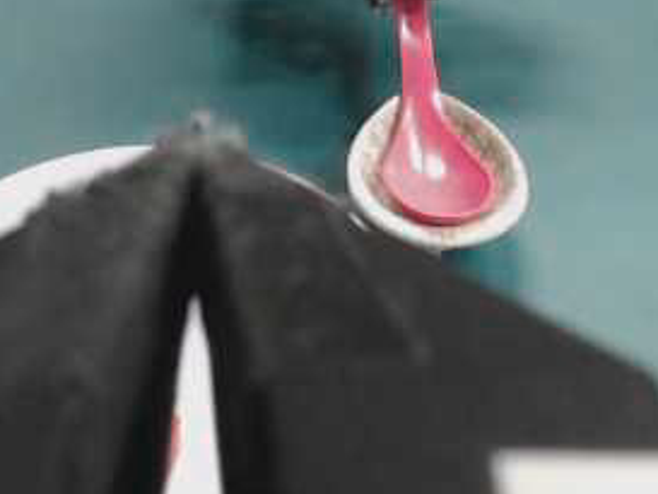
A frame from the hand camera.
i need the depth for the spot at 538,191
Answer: 56.0 cm
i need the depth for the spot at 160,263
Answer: 9.9 cm
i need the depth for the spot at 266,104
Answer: 59.0 cm
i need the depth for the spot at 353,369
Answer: 7.4 cm
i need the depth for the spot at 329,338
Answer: 7.9 cm
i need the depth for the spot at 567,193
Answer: 56.0 cm
